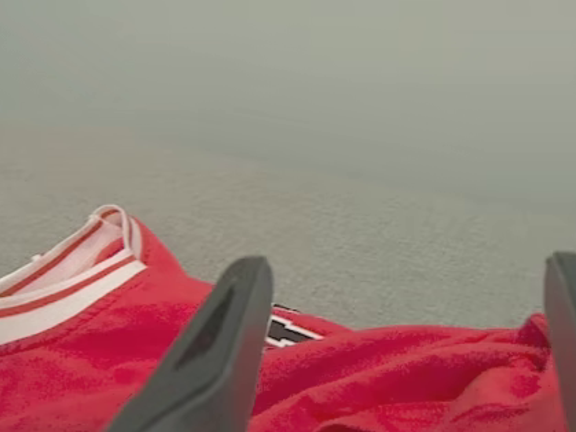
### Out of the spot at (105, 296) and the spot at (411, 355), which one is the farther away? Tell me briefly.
Looks like the spot at (105, 296).

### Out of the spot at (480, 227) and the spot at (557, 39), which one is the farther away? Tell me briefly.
Looks like the spot at (557, 39).

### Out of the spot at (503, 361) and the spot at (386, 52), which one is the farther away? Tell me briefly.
Looks like the spot at (386, 52).

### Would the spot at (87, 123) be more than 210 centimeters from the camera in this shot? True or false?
False.

